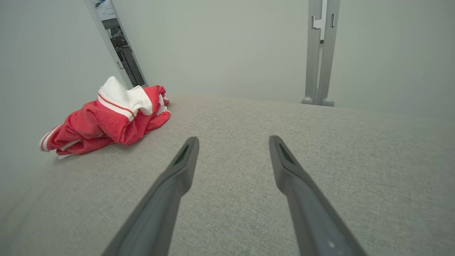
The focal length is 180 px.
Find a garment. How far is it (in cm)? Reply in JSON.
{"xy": [106, 117], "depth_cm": 29.5}
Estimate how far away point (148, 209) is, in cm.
6.1
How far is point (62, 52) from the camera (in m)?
0.643
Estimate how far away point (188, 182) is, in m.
0.084
